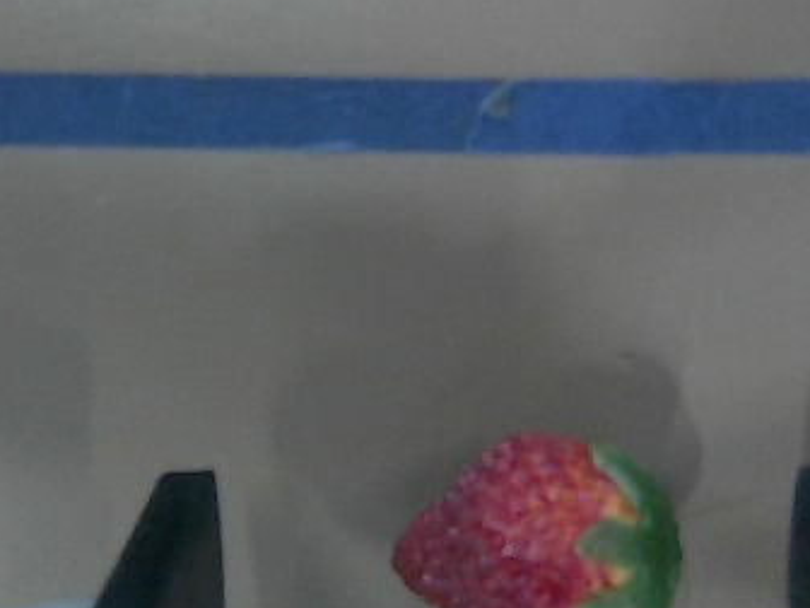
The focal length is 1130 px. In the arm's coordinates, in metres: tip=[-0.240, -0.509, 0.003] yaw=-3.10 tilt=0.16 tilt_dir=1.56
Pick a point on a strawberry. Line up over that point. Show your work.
Strawberry: at (546, 553)
Where the gripper would land: (505, 521)
Error right in the image ≈ 0.004 m
Error up in the image ≈ 0.010 m, after correcting for the viewing angle (in raw pixels, the point is below the landing spot)
Image right, in the arm's axes = (cos(yaw), sin(yaw)) = (cos(-3.10), sin(-3.10)) = (-0.999, -0.042)
Image up, in the arm's axes = (-sin(yaw), cos(yaw)) = (0.042, -0.999)
Move = error right · image right + error up · image up = 0.004 · (-0.999, -0.042) + 0.010 · (0.042, -0.999) = (-0.004, -0.010) m
Target = tip + move = (-0.240, -0.509) + (-0.004, -0.010) = (-0.244, -0.519) m
Distance to move = √((-0.004)² + (-0.010)²) = 0.011 m
Already lined up (within 0.02 m)? 0.011 < 0.02, so yes
